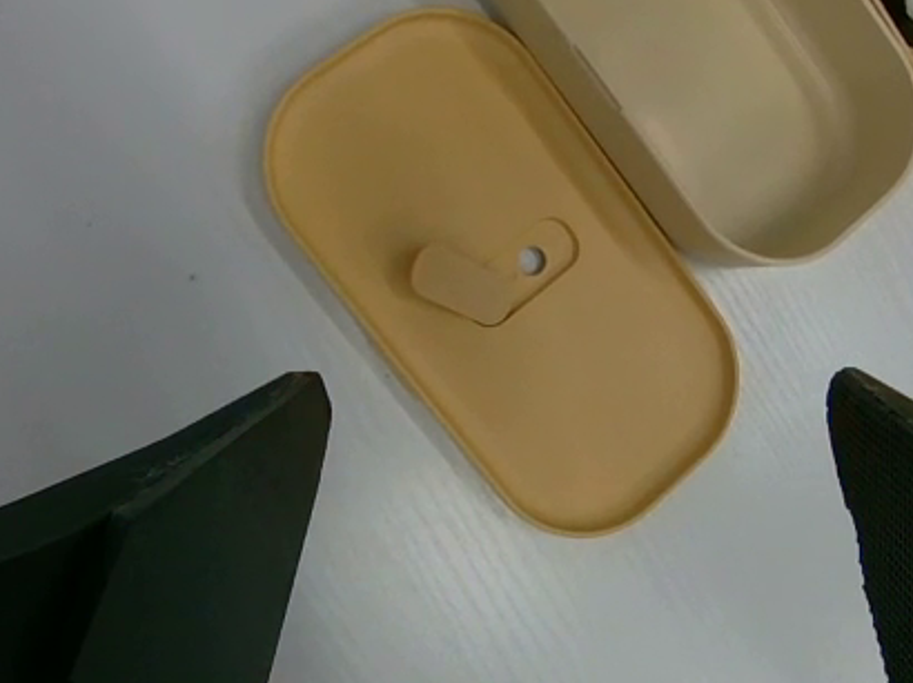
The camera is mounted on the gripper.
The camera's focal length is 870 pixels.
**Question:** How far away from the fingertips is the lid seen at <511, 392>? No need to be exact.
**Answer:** Around 15 centimetres, I'd say.

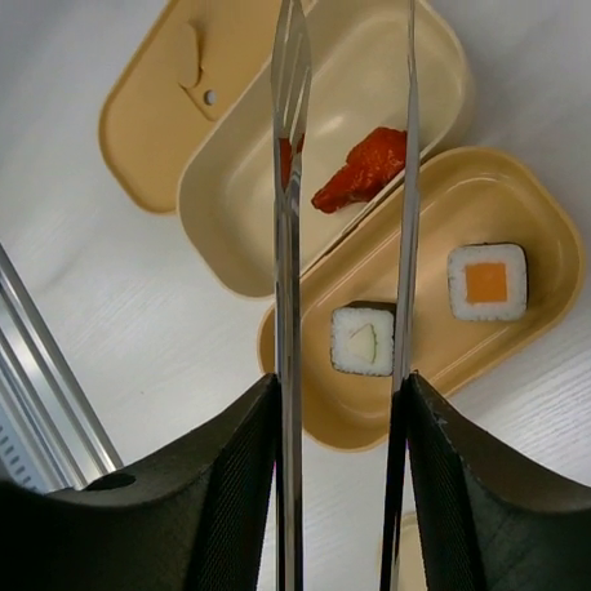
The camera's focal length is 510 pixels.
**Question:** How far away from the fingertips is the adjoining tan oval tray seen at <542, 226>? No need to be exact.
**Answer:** Around 17 centimetres, I'd say.

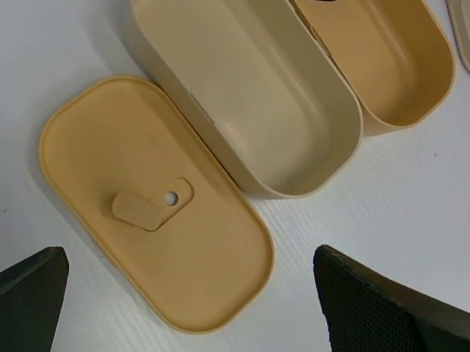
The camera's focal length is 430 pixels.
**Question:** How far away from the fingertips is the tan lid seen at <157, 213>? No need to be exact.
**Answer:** Around 15 centimetres, I'd say.

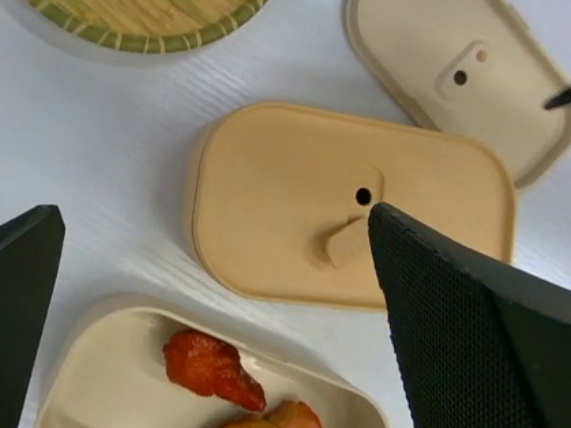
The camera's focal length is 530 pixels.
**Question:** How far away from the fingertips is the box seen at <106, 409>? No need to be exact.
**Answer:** Around 20 centimetres, I'd say.

